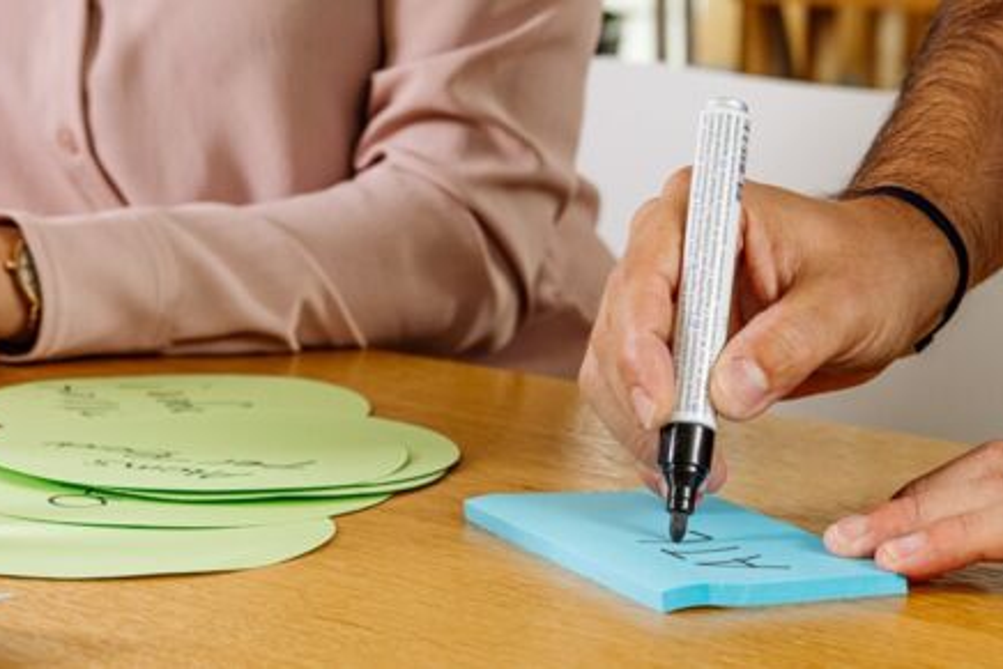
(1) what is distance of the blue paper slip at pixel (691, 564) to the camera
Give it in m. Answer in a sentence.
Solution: I'd estimate 1.03 m.
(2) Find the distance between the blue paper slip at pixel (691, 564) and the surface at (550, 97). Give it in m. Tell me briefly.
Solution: Somewhere around 0.55 m.
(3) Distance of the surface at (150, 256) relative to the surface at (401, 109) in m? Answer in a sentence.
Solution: The distance is about 0.17 m.
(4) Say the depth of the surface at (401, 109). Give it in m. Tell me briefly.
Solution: Maybe 1.52 m.
